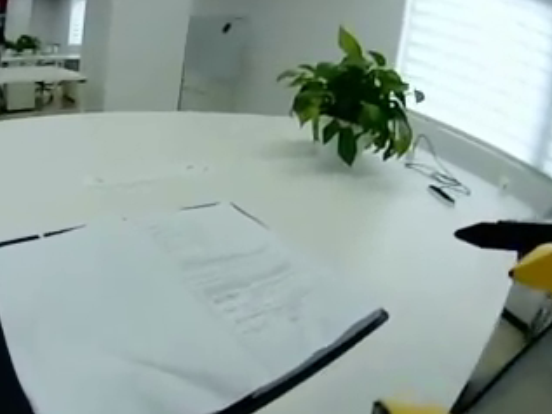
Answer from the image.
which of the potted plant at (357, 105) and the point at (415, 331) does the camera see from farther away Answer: The potted plant at (357, 105), I'd say.
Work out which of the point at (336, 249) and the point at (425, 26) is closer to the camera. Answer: the point at (336, 249)
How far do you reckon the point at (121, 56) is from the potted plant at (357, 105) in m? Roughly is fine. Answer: Around 2.3 m.
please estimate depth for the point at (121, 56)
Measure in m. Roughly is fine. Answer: I'd say 2.5 m.
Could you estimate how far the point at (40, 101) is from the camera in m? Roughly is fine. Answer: Looks like 4.0 m.
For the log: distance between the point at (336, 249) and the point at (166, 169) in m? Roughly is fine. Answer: ~0.4 m
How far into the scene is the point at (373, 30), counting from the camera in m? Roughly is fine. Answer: Estimated at 2.5 m.
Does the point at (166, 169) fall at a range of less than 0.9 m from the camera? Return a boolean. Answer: true
